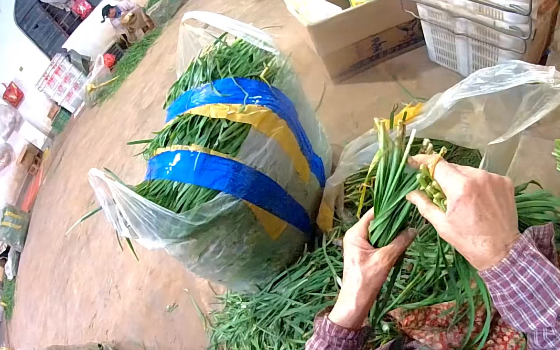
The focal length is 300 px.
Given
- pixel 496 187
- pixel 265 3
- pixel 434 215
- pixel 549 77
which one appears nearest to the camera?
pixel 496 187

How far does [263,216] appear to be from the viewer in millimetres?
579

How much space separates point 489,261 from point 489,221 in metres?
0.035

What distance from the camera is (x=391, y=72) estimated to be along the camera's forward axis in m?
1.111

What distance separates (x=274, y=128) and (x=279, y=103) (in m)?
0.057

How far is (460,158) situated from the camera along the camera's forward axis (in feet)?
2.592

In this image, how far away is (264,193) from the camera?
0.578 metres

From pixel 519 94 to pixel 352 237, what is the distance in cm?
51.6

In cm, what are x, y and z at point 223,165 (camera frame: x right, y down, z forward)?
(-10.3, -1.8, 52.7)

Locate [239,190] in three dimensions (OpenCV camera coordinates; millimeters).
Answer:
(-72, 27, 527)

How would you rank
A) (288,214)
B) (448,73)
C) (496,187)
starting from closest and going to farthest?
(496,187)
(288,214)
(448,73)

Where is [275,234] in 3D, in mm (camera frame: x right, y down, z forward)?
(-10, 129, 643)

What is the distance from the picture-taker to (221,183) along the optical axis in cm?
51.6

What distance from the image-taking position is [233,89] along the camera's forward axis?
56.4 centimetres

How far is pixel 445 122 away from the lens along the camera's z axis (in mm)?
740

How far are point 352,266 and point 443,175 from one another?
0.149m

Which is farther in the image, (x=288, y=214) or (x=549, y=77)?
(x=288, y=214)

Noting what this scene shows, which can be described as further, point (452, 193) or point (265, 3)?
point (265, 3)

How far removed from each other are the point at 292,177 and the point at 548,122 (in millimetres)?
552

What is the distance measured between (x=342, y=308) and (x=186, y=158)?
39.3 centimetres

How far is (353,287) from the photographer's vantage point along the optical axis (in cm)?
30.9

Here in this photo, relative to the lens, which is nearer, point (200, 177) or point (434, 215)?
point (434, 215)

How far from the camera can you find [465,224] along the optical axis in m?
0.208
